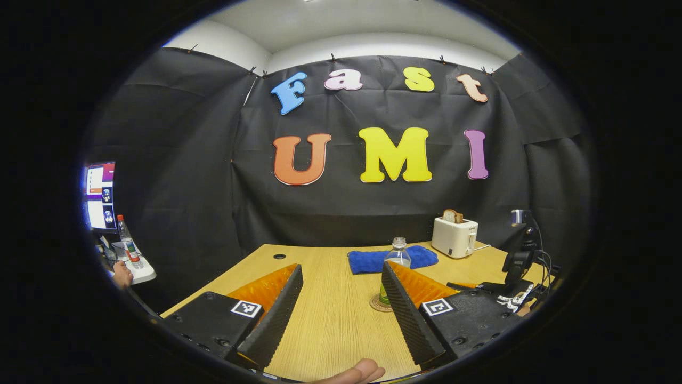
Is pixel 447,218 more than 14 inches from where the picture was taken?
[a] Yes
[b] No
a
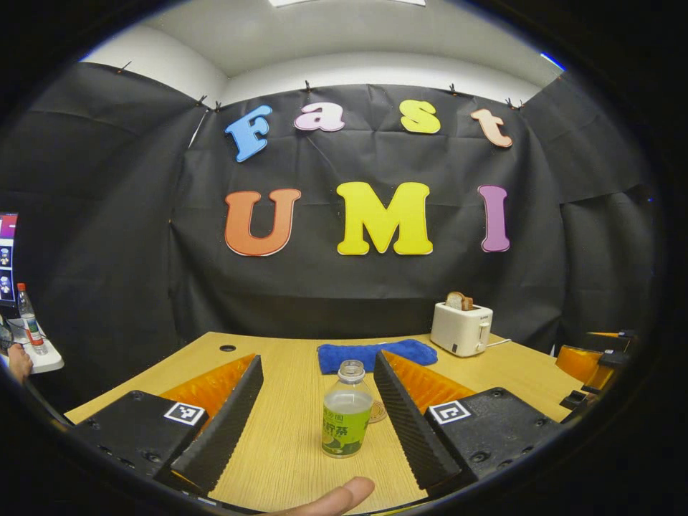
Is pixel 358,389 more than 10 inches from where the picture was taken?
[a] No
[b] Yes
a
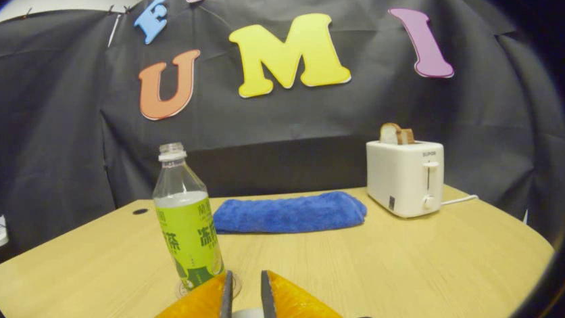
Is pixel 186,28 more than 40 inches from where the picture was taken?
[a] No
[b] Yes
a
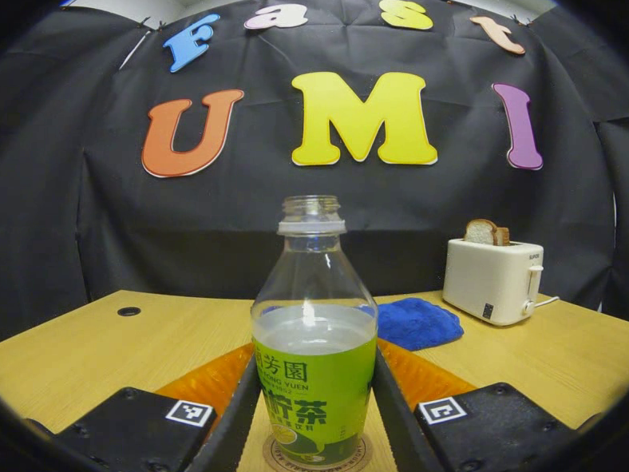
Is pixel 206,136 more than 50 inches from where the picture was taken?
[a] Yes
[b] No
b
